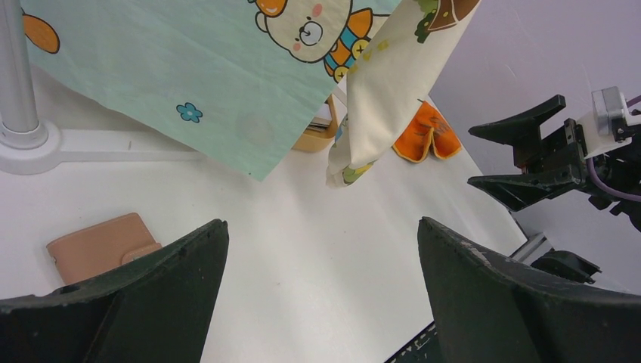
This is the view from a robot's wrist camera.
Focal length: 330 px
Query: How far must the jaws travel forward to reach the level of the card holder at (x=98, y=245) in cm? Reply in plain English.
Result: That'd be 6.8 cm.
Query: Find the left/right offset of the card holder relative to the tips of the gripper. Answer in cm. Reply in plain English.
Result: Best guess: 21.0 cm left.
